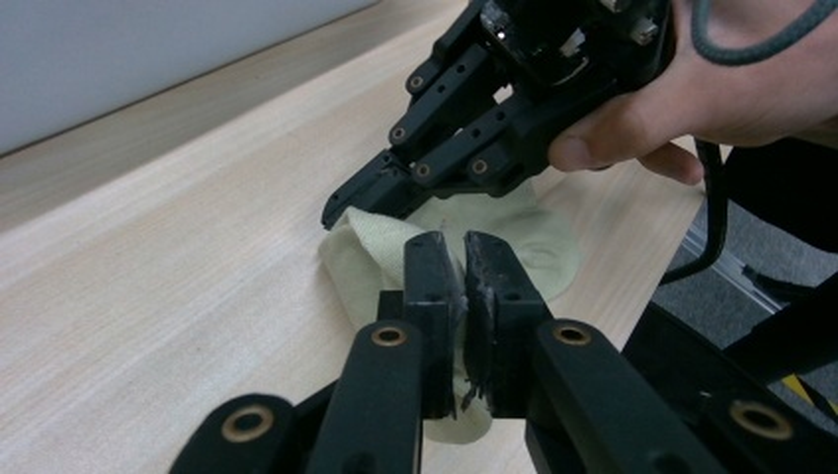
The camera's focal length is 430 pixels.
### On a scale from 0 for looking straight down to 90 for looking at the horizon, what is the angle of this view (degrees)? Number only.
34

